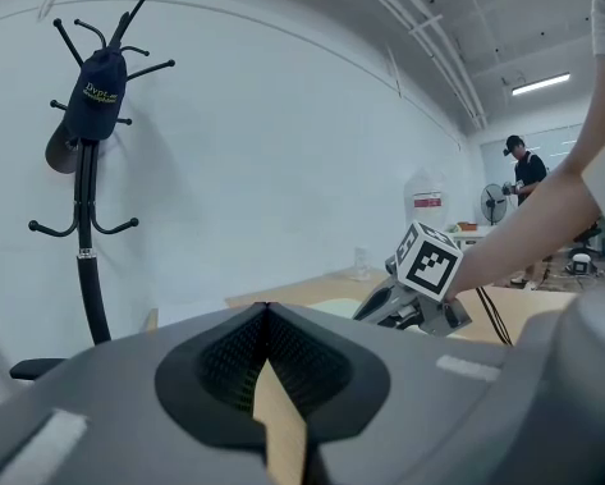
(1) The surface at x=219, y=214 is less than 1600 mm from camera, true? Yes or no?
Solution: Yes
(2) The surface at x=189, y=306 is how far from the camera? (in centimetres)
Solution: About 53.7 cm.
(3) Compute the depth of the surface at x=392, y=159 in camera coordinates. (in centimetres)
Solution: Close to 130.3 cm.
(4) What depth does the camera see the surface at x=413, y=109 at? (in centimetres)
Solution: Roughly 163.0 cm.
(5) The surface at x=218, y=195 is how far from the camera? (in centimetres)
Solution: It's roughly 62.5 cm from the lens.
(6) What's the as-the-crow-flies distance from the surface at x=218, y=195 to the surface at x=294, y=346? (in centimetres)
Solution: 64.7 cm or so.
